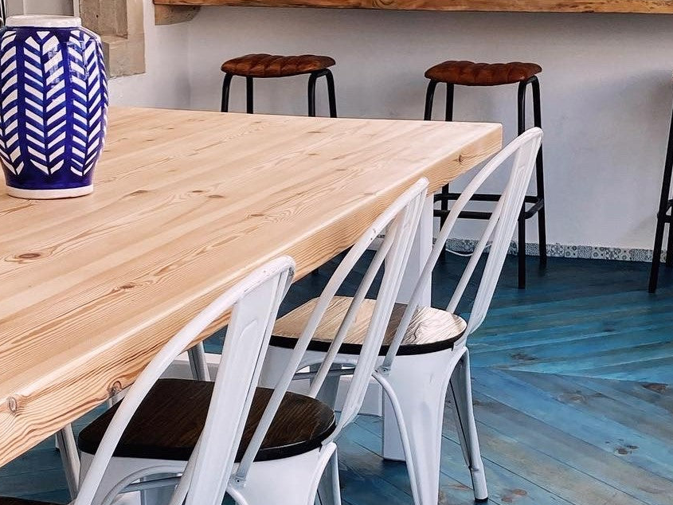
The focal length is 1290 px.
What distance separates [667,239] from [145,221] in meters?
3.34

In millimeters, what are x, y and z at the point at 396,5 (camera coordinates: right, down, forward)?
(221, -915, 4813)

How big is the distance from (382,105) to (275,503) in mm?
3508

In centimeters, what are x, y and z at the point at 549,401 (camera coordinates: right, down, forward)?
(55, 39, 342)

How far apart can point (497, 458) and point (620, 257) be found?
2181mm

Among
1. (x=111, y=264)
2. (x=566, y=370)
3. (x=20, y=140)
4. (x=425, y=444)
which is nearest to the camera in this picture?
(x=111, y=264)

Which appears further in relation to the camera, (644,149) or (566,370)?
(644,149)

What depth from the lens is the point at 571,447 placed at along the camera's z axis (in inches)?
123

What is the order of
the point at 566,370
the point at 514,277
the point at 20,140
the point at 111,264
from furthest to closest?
the point at 514,277 > the point at 566,370 > the point at 20,140 > the point at 111,264

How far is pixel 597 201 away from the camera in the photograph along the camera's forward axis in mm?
5053

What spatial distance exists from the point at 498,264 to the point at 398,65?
110 inches

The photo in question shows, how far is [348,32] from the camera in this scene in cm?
520

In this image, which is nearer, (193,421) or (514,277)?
(193,421)

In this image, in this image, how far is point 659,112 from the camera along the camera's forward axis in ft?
16.1

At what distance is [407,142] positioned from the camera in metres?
2.69

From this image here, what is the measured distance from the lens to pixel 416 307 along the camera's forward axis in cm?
240

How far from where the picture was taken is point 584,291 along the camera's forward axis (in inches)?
180

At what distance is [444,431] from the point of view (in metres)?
3.23

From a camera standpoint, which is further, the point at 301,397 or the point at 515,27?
the point at 515,27

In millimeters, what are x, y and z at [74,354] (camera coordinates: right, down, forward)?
(-259, 101, 1270)

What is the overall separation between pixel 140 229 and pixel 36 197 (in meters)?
0.31

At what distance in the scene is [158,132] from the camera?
9.33 feet

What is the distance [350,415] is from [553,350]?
2.02m
